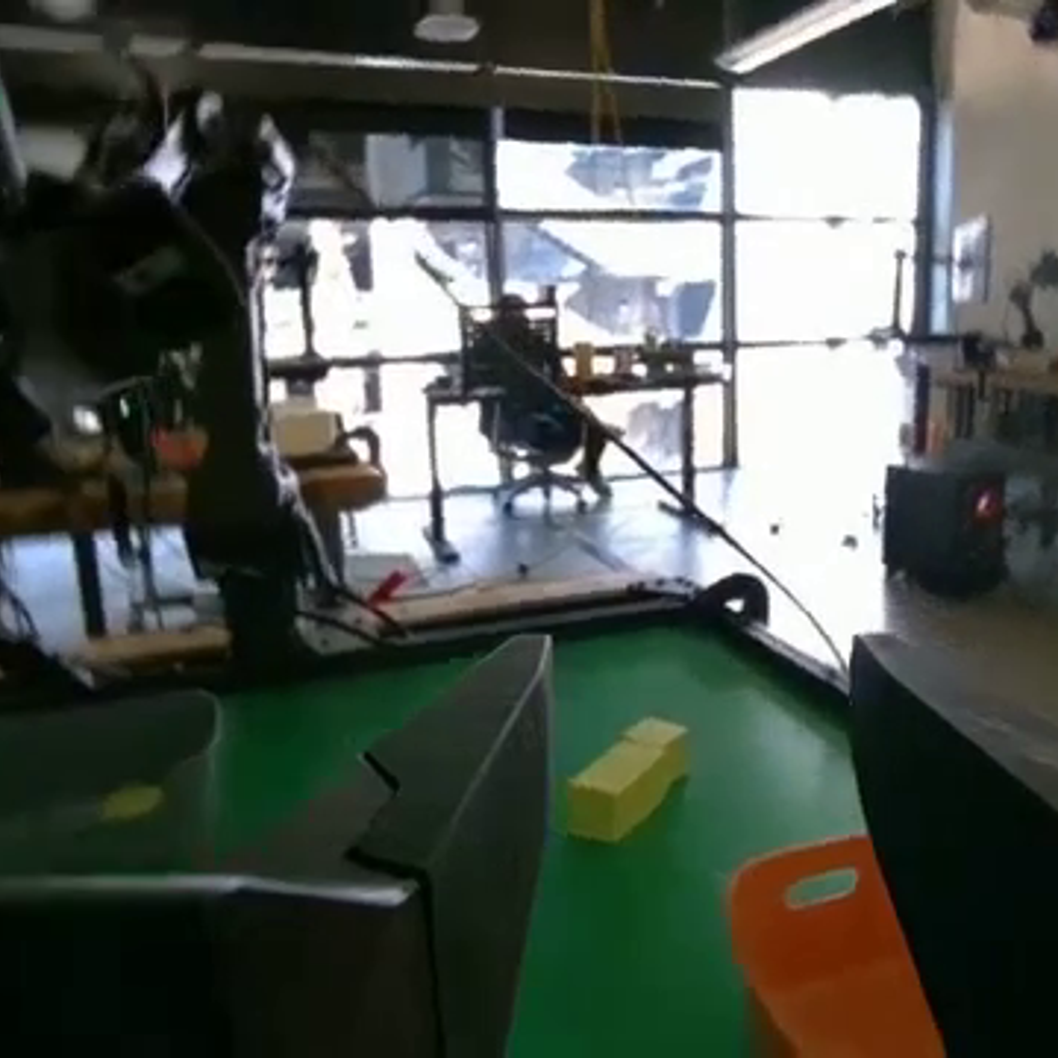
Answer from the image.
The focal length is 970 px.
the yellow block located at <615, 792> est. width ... 40 mm
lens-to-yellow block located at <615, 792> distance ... 500 mm
